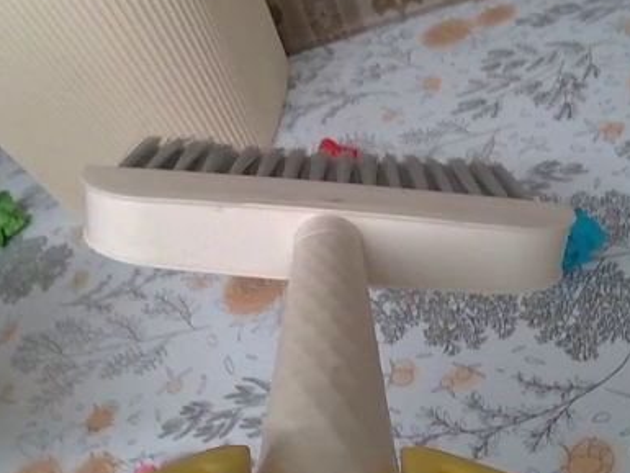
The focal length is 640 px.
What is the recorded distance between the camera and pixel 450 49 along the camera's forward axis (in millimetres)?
498

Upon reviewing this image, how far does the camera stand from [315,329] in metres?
0.121

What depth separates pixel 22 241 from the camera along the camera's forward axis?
538mm

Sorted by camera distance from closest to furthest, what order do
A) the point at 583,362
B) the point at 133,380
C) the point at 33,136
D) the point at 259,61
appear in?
the point at 583,362, the point at 133,380, the point at 33,136, the point at 259,61

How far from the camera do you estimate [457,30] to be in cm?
51.2

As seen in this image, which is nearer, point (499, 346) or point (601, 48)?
point (499, 346)

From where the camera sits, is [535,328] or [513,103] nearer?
[535,328]

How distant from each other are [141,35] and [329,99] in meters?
0.173

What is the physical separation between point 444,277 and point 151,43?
27.5cm

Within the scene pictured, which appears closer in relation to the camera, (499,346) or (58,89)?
(499,346)

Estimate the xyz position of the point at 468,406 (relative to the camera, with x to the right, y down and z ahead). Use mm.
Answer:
(71, 78, 294)

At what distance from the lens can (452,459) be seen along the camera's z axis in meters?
0.087

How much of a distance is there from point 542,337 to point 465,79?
0.749 feet

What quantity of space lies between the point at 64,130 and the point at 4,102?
41 millimetres

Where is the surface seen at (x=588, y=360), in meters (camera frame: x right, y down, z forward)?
(0.123, 0.056, 0.287)

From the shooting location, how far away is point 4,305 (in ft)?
1.595

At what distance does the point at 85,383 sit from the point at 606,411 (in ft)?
0.965

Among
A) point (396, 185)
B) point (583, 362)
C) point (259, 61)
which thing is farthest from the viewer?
point (259, 61)

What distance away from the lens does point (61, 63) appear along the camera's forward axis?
1.282 feet

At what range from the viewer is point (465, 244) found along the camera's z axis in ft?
0.616

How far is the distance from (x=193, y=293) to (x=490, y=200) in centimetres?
25.6

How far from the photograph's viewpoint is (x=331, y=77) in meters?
0.533

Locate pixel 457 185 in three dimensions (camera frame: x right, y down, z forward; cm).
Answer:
(5.1, -1.8, 22.9)
